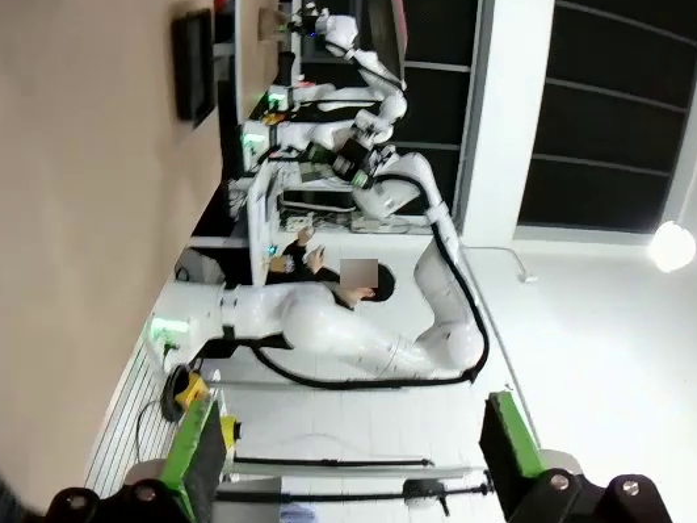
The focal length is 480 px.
Q: At what distance from the camera does the lamp at x=672, y=246 appear?
A: 2.61 m.
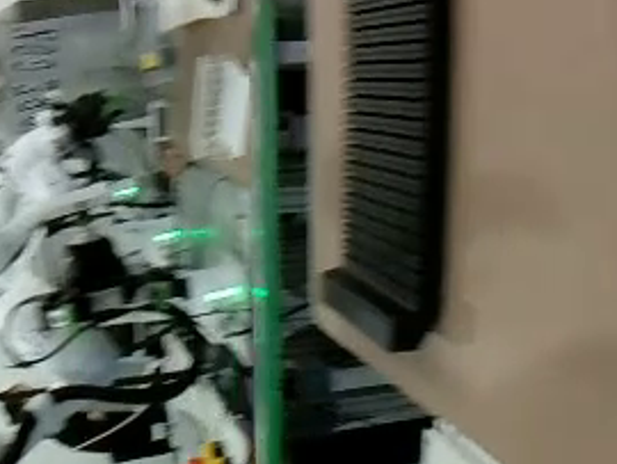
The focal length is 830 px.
Q: At what distance from the camera does the surface at x=394, y=414 appear?
A: 2.36 m.
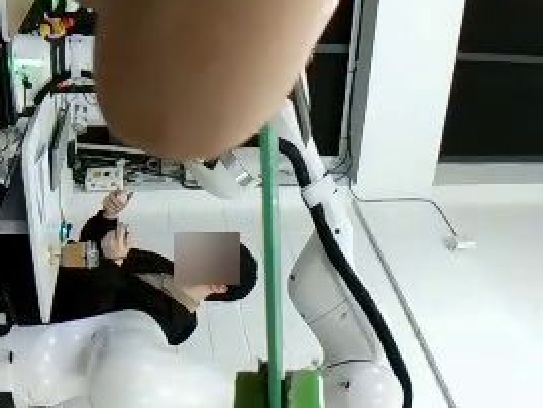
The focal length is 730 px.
Q: At what distance from the camera does the surface at x=505, y=378 appear?
A: 3.75 m.
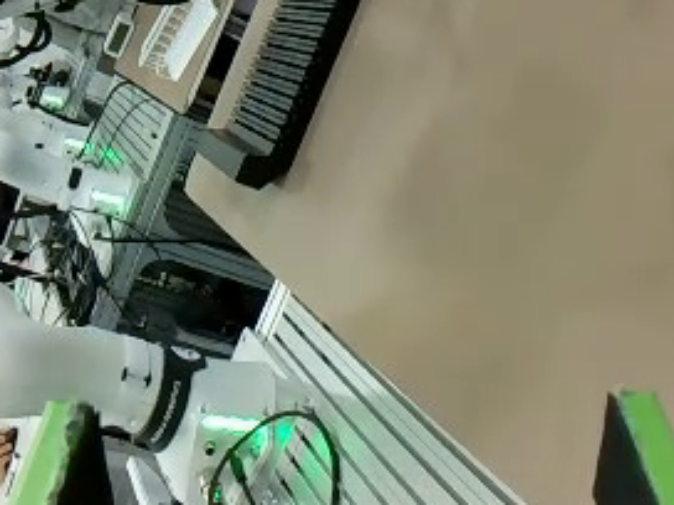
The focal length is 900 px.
Q: At what distance from the camera does the surface at x=400, y=199 appear?
A: 0.67 m.
